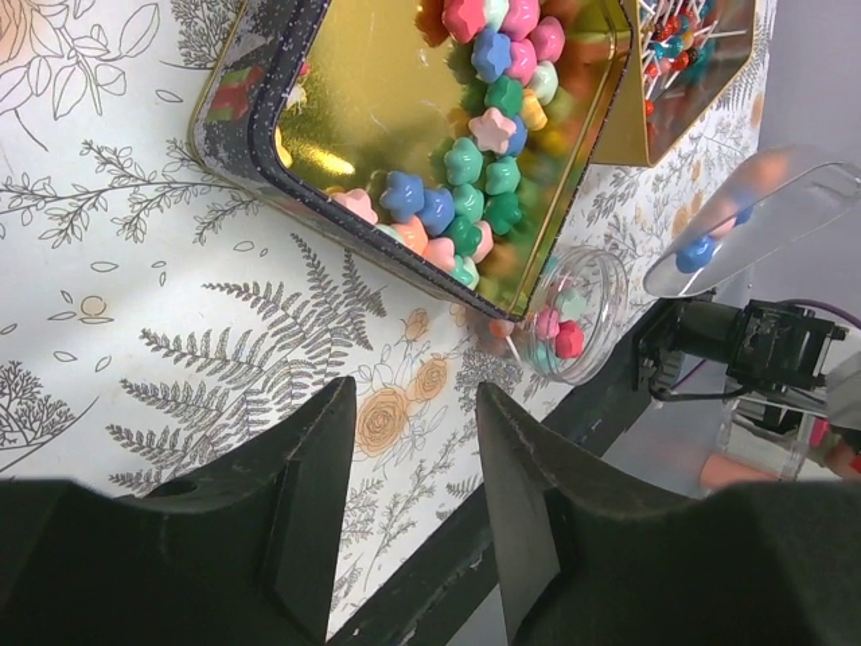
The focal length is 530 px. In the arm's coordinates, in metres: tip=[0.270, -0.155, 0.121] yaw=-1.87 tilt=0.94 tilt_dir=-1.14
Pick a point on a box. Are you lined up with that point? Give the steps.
Box: at (378, 108)
Spot straight below the gripper: (238, 317)
Offset right in the image ≈ 0.072 m
Offset up in the image ≈ 0.084 m
Image right, in the arm's axes = (cos(yaw), sin(yaw)) = (cos(-1.87), sin(-1.87)) = (-0.295, -0.956)
Image up, in the arm's axes = (-sin(yaw), cos(yaw)) = (0.956, -0.295)
Move = offset right · image right + offset up · image up = 0.072 · (-0.295, -0.956) + 0.084 · (0.956, -0.295) = (0.059, -0.094) m
Goal = tip + move = (0.270, -0.155) + (0.059, -0.094) = (0.329, -0.249) m
Length of the move = √(0.059² + (-0.094)²) = 0.111 m
Lined up (within 0.02 m)? 0.111 ≥ 0.02, so no
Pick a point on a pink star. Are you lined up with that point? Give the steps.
Pink star: at (491, 128)
Spot straight below the gripper: (238, 317)
Offset right in the image ≈ 0.132 m
Offset up in the image ≈ 0.077 m
Image right, in the arm's axes = (cos(yaw), sin(yaw)) = (cos(-1.87), sin(-1.87)) = (-0.295, -0.956)
Image up, in the arm's axes = (-sin(yaw), cos(yaw)) = (0.956, -0.295)
Move = offset right · image right + offset up · image up = 0.132 · (-0.295, -0.956) + 0.077 · (0.956, -0.295) = (0.035, -0.149) m
Goal = tip + move = (0.270, -0.155) + (0.035, -0.149) = (0.305, -0.304) m
Length of the move = √(0.035² + (-0.149)²) = 0.153 m
Lined up (within 0.02 m)? 0.153 ≥ 0.02, so no
